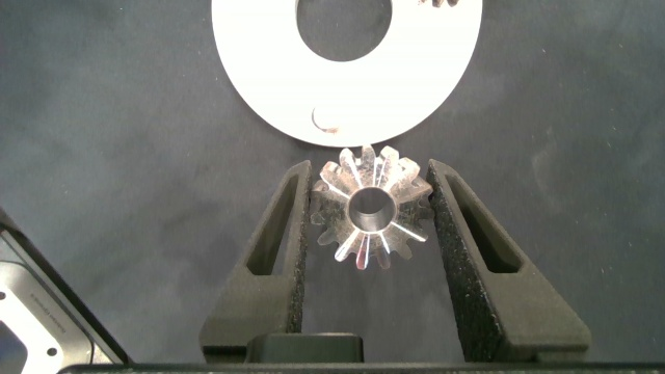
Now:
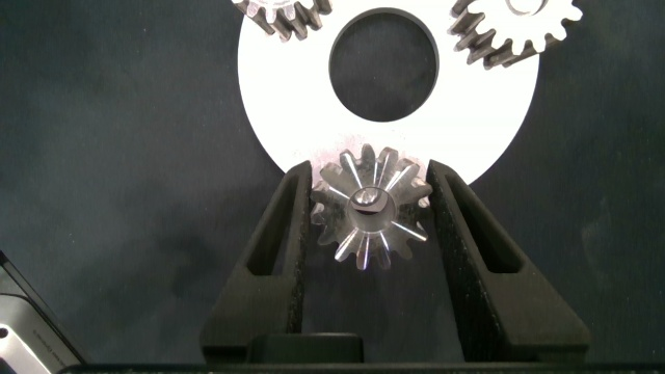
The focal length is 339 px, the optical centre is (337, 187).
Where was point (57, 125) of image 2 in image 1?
[49, 81]
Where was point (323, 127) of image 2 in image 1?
[291, 69]
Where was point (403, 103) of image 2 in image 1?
[364, 46]
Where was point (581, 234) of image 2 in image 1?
[531, 162]
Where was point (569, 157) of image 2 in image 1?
[516, 90]
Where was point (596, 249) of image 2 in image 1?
[546, 176]
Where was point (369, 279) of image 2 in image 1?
hidden
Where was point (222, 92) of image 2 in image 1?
[200, 44]
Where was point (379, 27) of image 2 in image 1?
out of view
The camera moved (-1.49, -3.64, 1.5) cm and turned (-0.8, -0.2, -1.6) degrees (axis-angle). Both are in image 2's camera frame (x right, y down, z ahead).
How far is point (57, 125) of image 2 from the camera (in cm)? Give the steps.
In image 1: (49, 81)
Lens distortion: small
Without the rotation = (49, 81) rotated by (0.8, 0.2, 1.6) degrees = (53, 68)
Disparity in y = 68 - 125 = -57 px
Pixels from centre = 68 - 187 = -119 px
Depth = (focal length * move down - pixels from centre * move ahead) / disparity = (339 * (-3.64) - (-119) * 1.5) / (-57) = (-1233.96 - (-178.5)) / (-57) = -1055.46 / (-57) = 18.5 cm
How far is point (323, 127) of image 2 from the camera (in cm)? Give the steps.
In image 1: (291, 69)
Lens distortion: small
Without the rotation = (291, 69) rotated by (0.8, 0.2, 1.6) degrees = (295, 62)
Disparity in y = 62 - 127 = -65 px
Pixels from centre = 62 - 187 = -125 px
Depth = (focal length * move down - pixels from centre * move ahead) / disparity = (339 * (-3.64) - (-125) * 1.5) / (-65) = (-1233.96 - (-187.5)) / (-65) = -1046.46 / (-65) = 16.1 cm
